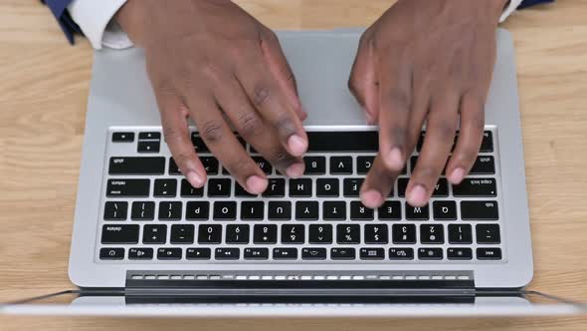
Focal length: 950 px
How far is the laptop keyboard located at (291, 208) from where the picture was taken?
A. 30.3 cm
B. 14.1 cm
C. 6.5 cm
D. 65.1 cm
D
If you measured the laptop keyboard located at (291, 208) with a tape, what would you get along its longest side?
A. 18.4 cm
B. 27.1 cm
B
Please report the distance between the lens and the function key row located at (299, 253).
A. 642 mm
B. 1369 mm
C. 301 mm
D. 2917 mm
A
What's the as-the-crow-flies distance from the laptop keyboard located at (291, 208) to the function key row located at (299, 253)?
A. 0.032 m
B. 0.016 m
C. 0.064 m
A
